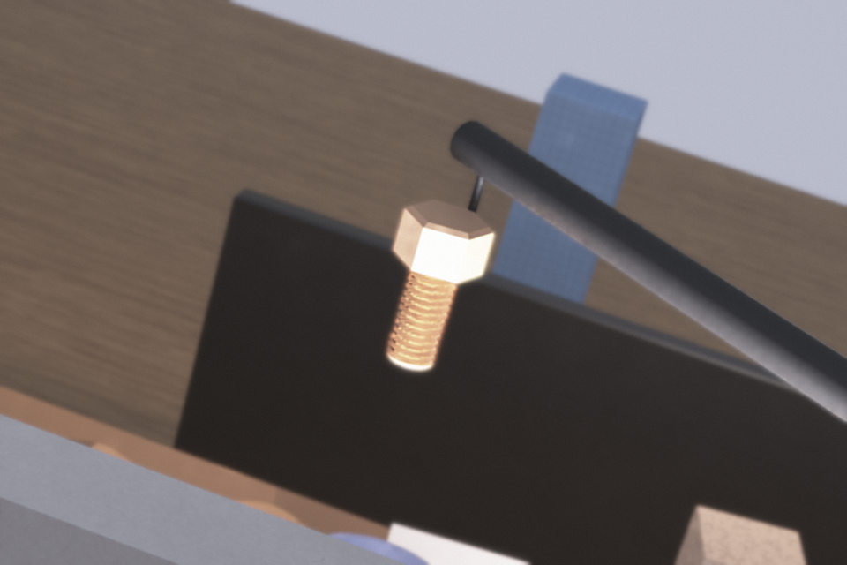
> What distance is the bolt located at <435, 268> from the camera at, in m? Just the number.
0.44
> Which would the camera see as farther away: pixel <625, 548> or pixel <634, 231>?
pixel <625, 548>
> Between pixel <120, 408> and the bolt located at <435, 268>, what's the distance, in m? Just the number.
2.85
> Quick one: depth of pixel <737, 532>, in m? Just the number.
1.13
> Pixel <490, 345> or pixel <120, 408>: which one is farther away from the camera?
pixel <120, 408>
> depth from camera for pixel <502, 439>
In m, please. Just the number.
2.43
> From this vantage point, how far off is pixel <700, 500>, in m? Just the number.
2.39
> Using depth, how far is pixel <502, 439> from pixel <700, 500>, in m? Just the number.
0.26
